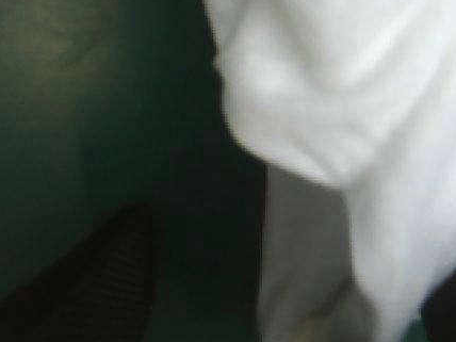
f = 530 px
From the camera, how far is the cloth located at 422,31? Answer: 2.9 inches
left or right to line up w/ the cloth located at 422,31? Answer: right
